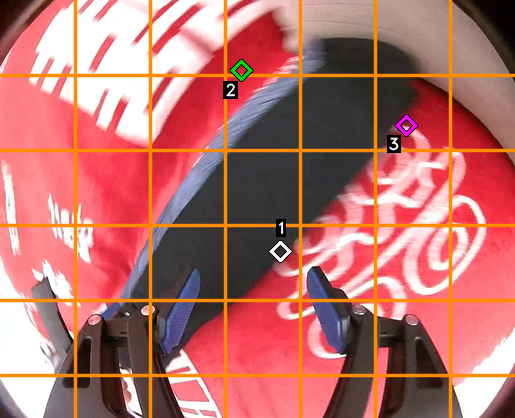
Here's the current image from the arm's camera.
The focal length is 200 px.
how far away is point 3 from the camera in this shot 12.2cm
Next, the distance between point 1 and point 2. 25.7cm
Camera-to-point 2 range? 24.2cm
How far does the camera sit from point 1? 16.7cm
